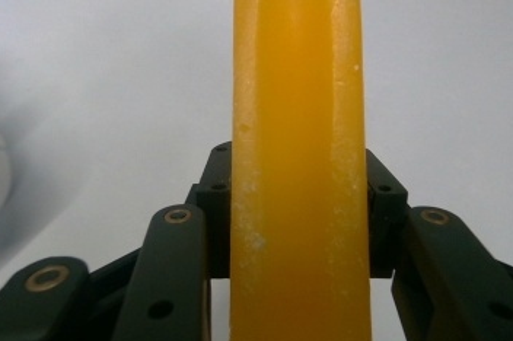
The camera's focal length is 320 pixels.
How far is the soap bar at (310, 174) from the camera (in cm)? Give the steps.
Actual span: about 3.2 cm
Edges: (232, 174), (365, 174)
Span in the image = 365 - 232 = 133 px
Distance = focal length * actual span / span in the image = 320 * 3.2 / 133 = 7.7 cm
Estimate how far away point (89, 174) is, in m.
0.193
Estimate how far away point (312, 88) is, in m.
0.076
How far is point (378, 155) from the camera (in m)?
0.216
